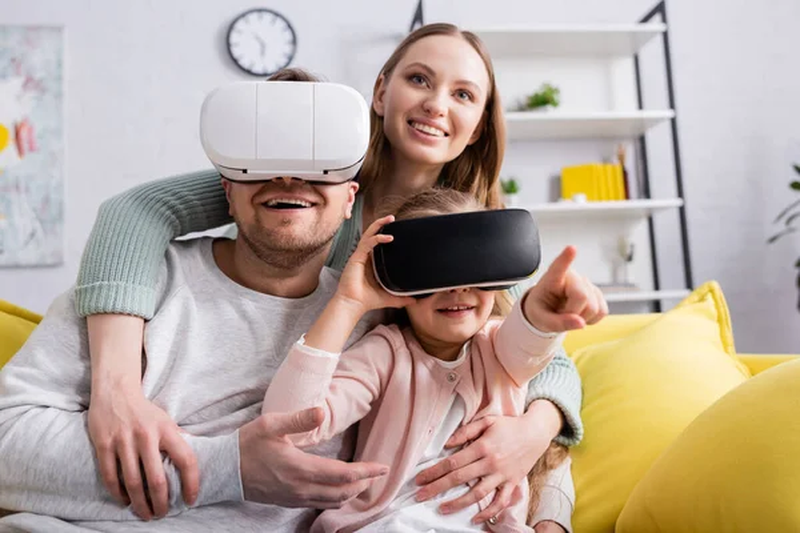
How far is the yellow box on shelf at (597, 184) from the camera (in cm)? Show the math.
Endpoints: (560, 184), (624, 181)
Physical size ≈ 29.2 cm
Size in pixels = sqrt((624 - 560)^2 + (184 - 181)^2) = 64 px
Focal length ≈ 740 px
Distance = focal length * physical size / size in pixels = 740 * 29.2 / 64 = 337.6 cm
